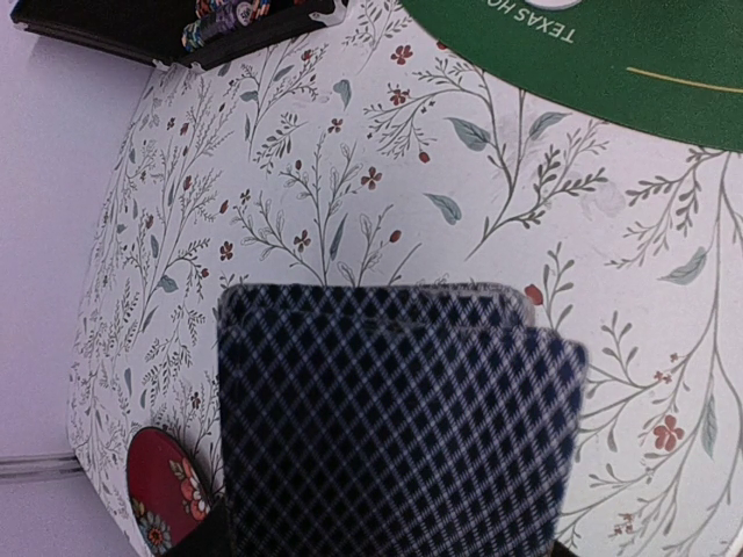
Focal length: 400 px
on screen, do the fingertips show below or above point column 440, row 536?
above
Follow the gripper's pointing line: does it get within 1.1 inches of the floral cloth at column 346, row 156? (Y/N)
N
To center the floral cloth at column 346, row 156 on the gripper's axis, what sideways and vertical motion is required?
left: 0.6 inches; up: 1.9 inches
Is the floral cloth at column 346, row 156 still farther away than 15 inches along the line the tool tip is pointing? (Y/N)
N
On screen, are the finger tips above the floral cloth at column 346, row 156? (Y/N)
N
